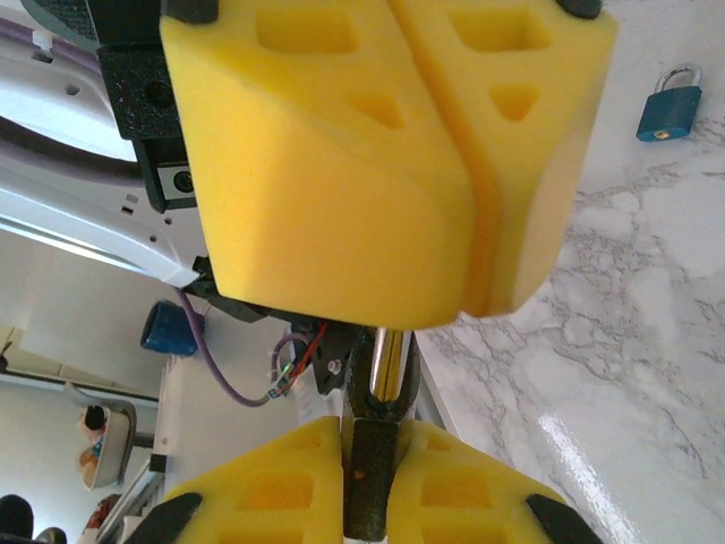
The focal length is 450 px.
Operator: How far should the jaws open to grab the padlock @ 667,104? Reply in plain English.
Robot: In reality, the padlock @ 667,104 is 2.5 centimetres wide.
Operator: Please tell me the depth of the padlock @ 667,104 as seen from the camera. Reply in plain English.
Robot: From where the picture was taken, the padlock @ 667,104 is about 23.4 centimetres away.
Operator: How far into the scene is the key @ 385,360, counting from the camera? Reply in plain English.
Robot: In this image, the depth of the key @ 385,360 is roughly 7.5 centimetres.
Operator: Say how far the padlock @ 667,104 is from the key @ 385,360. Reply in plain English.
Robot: Measured in 3D, the distance from the padlock @ 667,104 to the key @ 385,360 is 24.7 centimetres.
